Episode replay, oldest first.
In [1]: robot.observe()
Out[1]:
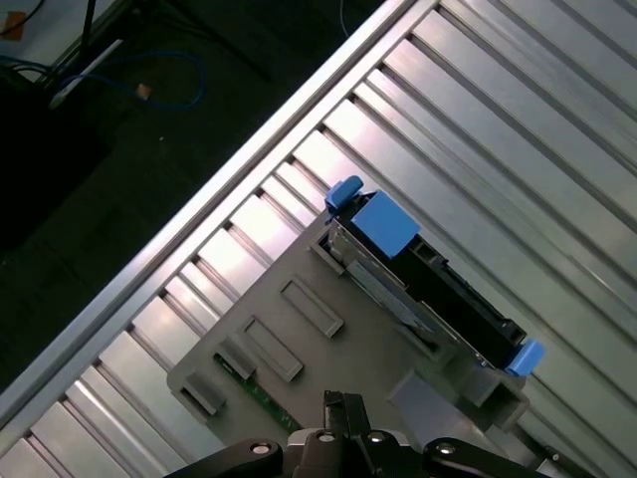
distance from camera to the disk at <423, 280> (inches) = 7
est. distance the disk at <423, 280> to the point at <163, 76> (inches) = 50
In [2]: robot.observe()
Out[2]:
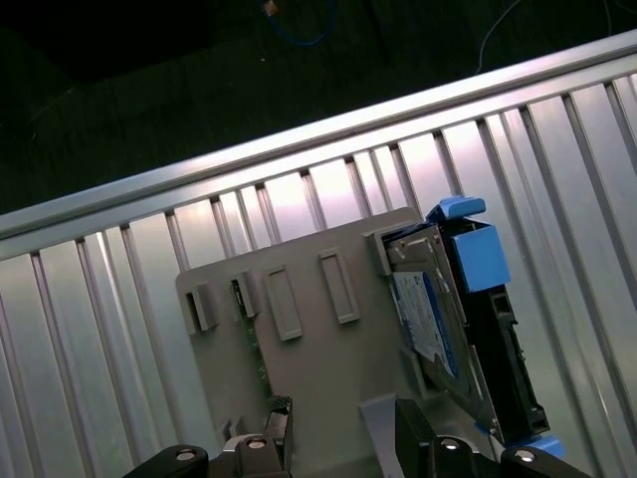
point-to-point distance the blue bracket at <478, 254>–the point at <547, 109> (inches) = 10
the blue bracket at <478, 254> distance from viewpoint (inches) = 7
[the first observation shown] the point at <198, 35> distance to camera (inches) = 48
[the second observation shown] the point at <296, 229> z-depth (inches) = 13
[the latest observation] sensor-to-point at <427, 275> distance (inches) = 8
